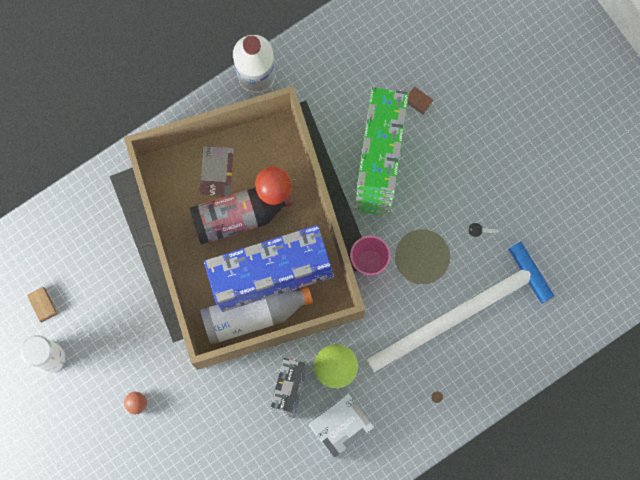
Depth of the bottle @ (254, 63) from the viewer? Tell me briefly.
The camera is 2.65 m from the bottle @ (254, 63).
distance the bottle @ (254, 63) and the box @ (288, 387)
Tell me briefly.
Estimated: 0.55 m.
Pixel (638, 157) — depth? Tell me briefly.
Roughly 2.77 m from the viewpoint.
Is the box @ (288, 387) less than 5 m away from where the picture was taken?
Yes
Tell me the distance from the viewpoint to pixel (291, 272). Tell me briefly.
Estimated at 2.61 m.
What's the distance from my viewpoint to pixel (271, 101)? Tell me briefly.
It's 2.69 m away.
